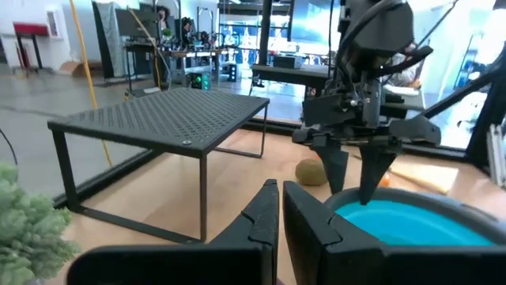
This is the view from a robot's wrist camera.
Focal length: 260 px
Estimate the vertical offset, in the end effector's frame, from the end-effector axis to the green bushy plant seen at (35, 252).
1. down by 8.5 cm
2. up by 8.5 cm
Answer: 1. down by 8.5 cm
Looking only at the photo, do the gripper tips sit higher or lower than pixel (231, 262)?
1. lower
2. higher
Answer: 2. higher
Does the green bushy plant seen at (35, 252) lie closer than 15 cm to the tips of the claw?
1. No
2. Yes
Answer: 1. No
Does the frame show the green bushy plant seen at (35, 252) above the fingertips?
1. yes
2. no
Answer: 2. no
